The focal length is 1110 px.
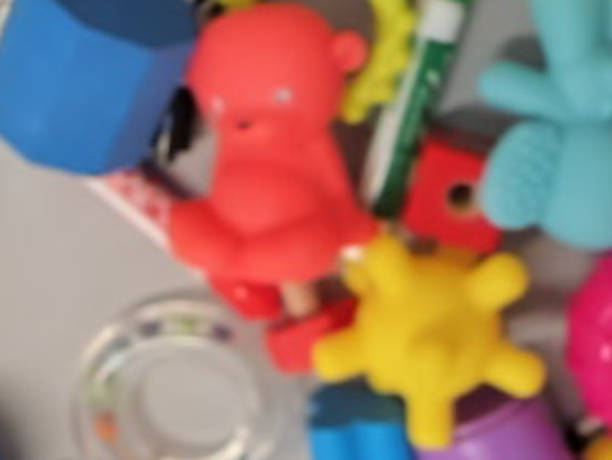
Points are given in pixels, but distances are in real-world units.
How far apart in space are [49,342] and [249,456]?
0.282 ft

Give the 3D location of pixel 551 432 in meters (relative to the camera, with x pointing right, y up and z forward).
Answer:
(0.084, -0.069, 0.380)

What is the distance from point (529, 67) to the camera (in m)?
0.372

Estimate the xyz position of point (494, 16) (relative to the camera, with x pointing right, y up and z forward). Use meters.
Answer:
(0.063, 0.071, 0.368)

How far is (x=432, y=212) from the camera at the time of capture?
1.201 ft

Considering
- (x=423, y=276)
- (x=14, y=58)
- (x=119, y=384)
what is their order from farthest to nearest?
(x=119, y=384)
(x=423, y=276)
(x=14, y=58)

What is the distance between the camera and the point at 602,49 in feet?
1.124

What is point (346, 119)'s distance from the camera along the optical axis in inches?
14.35

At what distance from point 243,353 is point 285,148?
3.80 inches

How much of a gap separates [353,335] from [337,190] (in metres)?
0.051

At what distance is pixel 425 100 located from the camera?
0.368 metres

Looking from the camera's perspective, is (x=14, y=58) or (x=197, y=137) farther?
(x=197, y=137)

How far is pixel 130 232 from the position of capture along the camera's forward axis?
402mm

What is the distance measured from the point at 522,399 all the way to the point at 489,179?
0.258ft

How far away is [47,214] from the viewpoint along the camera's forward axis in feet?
1.317

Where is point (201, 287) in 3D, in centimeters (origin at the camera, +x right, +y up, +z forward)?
(-3.8, -2.1, 40.8)

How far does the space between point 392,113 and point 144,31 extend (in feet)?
0.293

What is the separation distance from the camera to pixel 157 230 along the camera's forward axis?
38.6 cm

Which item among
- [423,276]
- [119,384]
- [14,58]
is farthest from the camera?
[119,384]

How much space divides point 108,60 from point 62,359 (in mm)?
142

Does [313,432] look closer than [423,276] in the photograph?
No

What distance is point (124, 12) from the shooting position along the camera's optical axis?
33.1 centimetres
